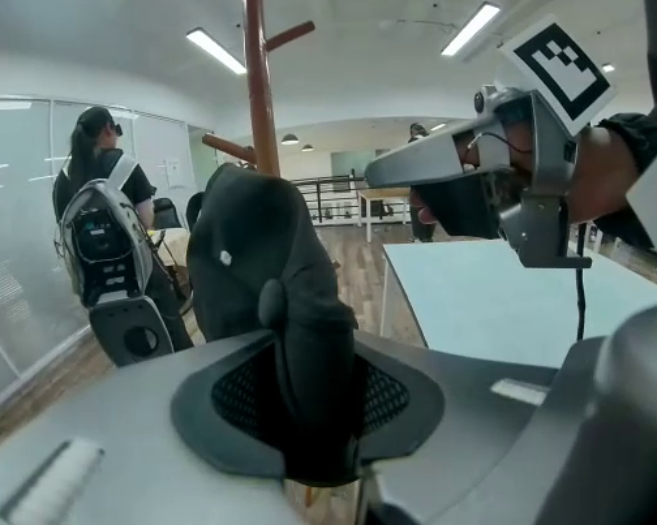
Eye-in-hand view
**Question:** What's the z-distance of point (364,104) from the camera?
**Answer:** Maybe 2969 mm.

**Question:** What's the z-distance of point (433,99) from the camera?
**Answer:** Maybe 2819 mm.

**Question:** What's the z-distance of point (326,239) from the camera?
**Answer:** Maybe 3331 mm.

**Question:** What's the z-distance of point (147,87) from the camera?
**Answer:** Maybe 1323 mm.

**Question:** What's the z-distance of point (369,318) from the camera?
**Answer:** Maybe 1651 mm.

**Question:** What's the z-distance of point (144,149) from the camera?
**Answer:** Maybe 1611 mm.

